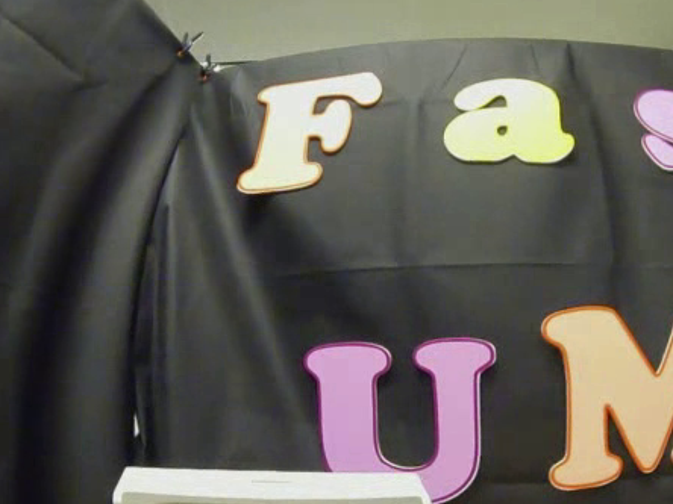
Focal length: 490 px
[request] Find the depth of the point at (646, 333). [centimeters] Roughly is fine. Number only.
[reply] 59
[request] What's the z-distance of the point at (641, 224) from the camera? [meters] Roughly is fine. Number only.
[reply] 0.65
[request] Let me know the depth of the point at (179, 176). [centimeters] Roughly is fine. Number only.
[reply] 93
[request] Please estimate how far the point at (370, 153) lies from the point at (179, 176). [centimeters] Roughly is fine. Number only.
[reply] 38
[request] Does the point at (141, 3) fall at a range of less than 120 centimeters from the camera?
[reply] yes
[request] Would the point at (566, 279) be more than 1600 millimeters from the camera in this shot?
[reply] no
